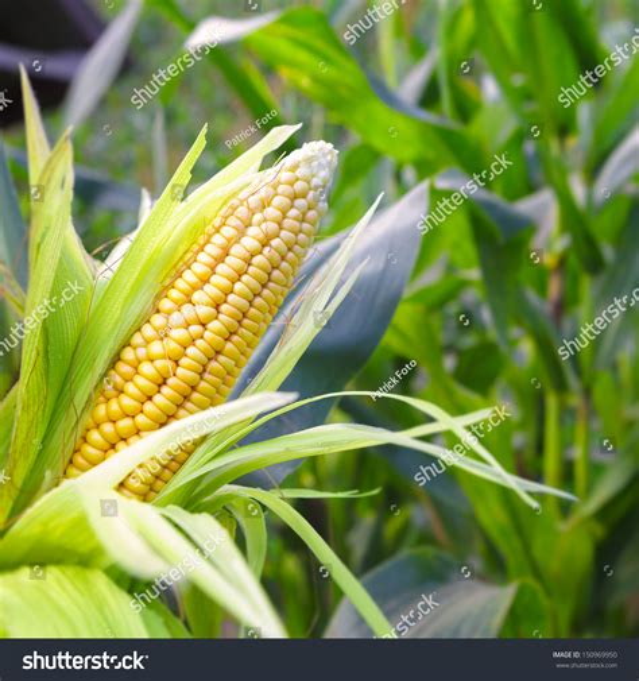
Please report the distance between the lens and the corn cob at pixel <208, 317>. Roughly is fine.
The range from the camera to the corn cob at pixel <208, 317> is 533 millimeters.
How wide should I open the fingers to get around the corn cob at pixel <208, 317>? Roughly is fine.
Width-wise, the corn cob at pixel <208, 317> comes in at 38 millimeters.
